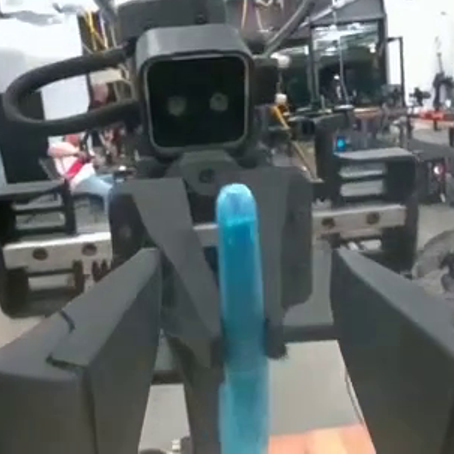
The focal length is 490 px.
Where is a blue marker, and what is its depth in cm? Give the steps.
Location: (238, 307)
Endpoints: (222, 318), (264, 318)
Span in the image = 264 - 222 = 42 px
True span ≈ 1.1 cm
Depth = focal length · true span / span in the image = 490 · 1.1 / 42 = 12.8 cm
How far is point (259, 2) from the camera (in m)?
5.887
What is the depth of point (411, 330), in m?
0.072
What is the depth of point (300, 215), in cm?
19.1
